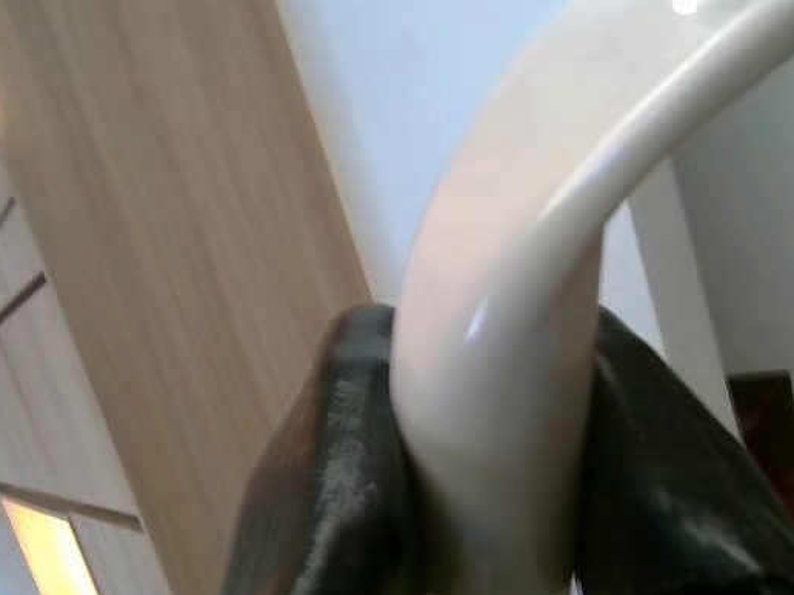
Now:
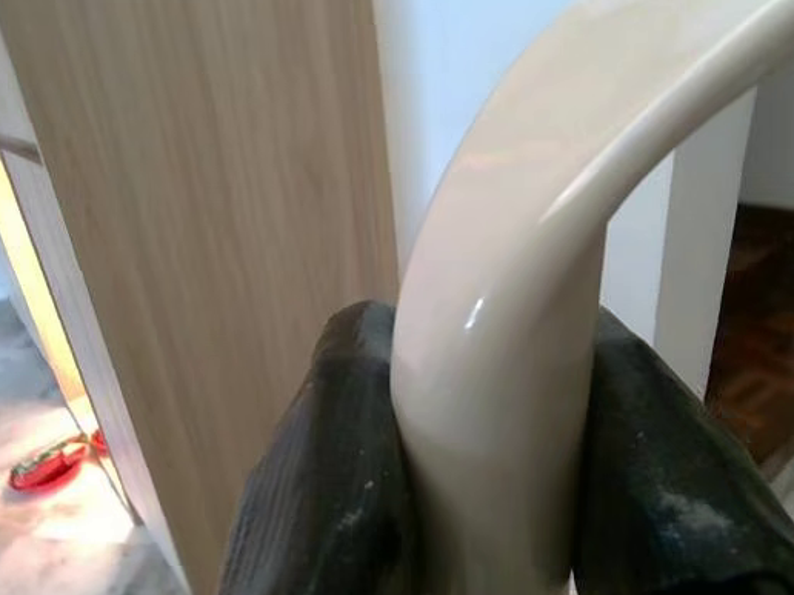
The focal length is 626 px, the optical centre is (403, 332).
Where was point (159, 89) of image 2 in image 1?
[234, 441]
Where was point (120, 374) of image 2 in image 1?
out of view
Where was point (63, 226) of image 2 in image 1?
[167, 585]
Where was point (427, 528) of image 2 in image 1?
on the gripper
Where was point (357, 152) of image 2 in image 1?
hidden
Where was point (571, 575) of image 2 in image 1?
on the gripper
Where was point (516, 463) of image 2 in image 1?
on the gripper
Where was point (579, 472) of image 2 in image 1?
on the gripper
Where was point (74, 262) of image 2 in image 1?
out of view
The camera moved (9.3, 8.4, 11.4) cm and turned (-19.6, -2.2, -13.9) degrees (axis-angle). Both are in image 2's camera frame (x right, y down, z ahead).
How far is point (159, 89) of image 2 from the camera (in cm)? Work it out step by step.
Same point in image 1: (234, 441)
Lens distortion: small
Without the rotation = (234, 441) rotated by (19.6, 2.2, 13.9) degrees = (263, 186)
Parallax in x = 263 - 159 = 104 px
Pixels from centre = 263 - 403 = -140 px
Depth = (focal length * move right - pixels from centre * move ahead) / parallax = (626 * 9.3 - (-140) * 11.4) / 104 = (5821.8 - (-1596)) / 104 = 7417.8 / 104 = 71.3 cm
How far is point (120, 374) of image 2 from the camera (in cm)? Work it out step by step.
Same point in image 1: out of view, so can't triangulate
Estimated depth ≈ 77.7 cm
